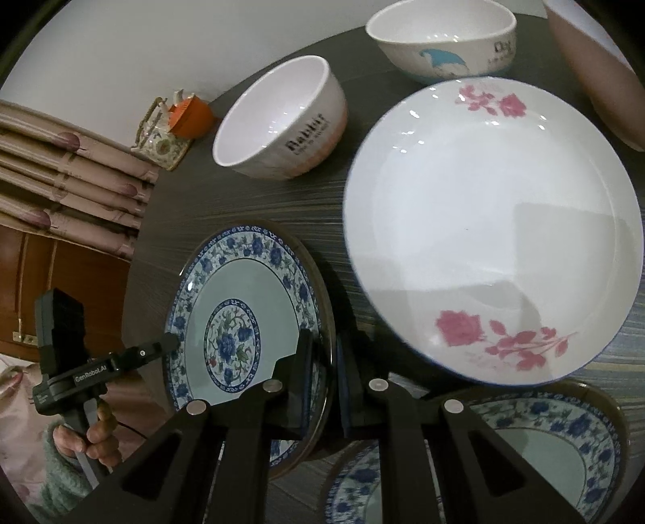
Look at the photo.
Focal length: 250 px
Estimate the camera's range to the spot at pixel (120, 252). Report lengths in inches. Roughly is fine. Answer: 29
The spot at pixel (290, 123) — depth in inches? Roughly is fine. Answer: 5
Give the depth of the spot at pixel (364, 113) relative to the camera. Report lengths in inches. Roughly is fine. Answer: 7
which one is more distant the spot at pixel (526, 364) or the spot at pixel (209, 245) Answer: spot at pixel (209, 245)
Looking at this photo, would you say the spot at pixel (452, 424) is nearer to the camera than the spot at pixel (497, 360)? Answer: yes
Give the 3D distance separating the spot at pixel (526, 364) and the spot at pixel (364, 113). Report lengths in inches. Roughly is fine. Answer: 8
